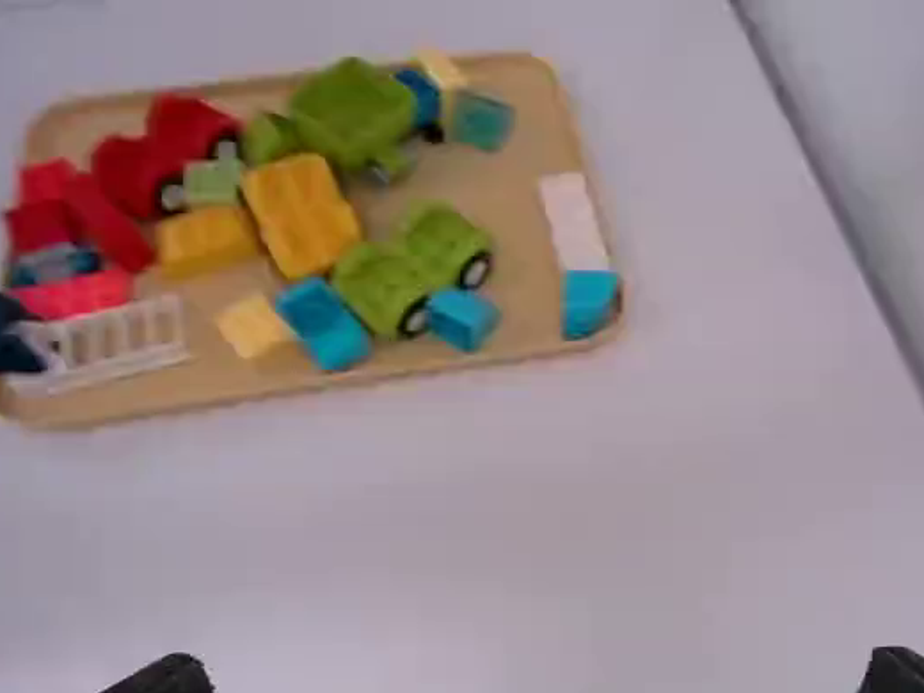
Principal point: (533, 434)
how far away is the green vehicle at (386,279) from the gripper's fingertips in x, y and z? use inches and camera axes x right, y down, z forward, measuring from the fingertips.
(-3.5, -5.0, 12.7)

